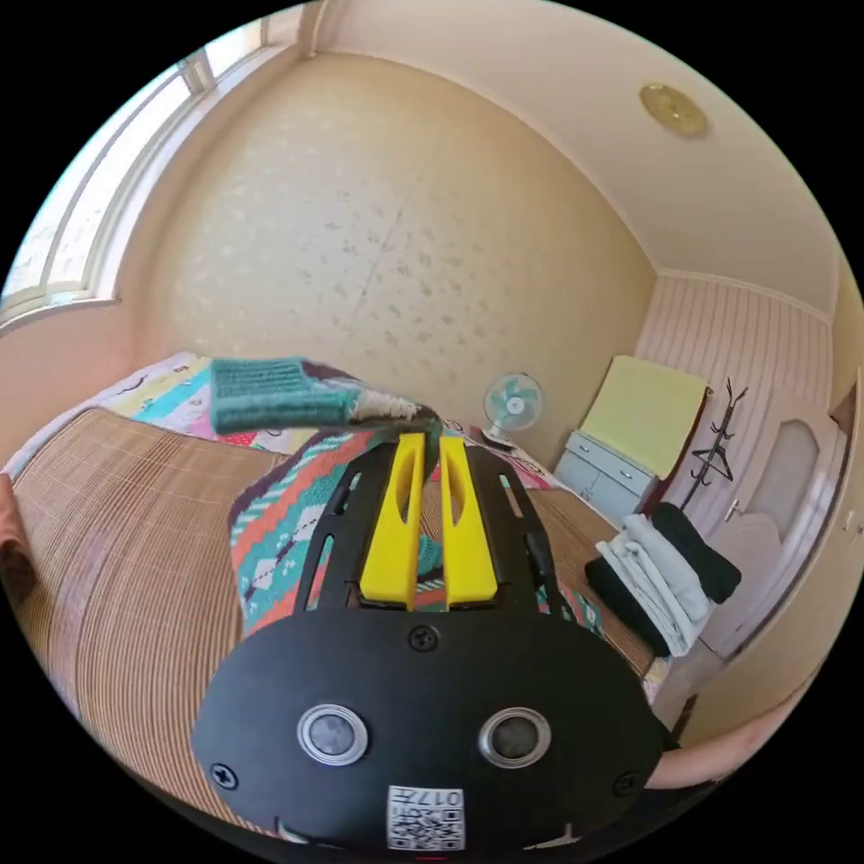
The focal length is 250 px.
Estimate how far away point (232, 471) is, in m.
0.598
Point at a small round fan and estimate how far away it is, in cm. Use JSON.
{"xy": [514, 403], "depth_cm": 175.7}
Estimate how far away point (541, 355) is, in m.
2.073
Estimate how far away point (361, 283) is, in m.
1.394
